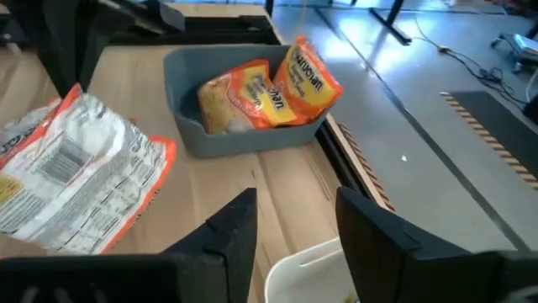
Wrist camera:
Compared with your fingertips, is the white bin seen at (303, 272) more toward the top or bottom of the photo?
Bottom
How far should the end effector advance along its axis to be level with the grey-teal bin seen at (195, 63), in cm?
30.0cm
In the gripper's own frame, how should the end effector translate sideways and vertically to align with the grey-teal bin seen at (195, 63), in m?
0.121m left, 0.037m up
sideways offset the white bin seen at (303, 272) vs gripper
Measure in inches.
0.5in right
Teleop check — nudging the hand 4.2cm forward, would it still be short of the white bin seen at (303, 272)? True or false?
True
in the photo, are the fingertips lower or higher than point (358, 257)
Higher
